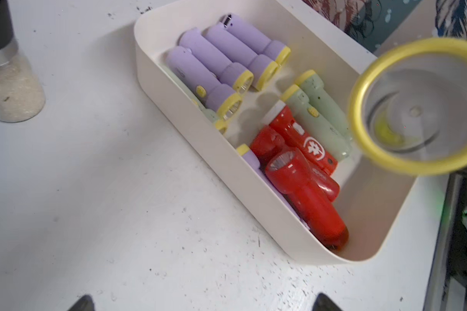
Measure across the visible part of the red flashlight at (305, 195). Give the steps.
Real size ≈ 12.6 cm
Endpoints: (277, 154), (341, 247)
Size in the image = √((341 - 277)² + (247 - 154)²) = 113 px
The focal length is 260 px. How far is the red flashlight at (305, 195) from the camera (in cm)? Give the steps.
Distance = focal length × real size / size in the image = 260 × 12.6 / 113 = 29.0 cm
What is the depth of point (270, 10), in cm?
42.0
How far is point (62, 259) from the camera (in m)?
0.25
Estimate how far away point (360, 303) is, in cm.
30.4
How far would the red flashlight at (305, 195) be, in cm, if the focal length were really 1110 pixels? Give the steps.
Distance = focal length × real size / size in the image = 1110 × 12.6 / 113 = 123.8 cm
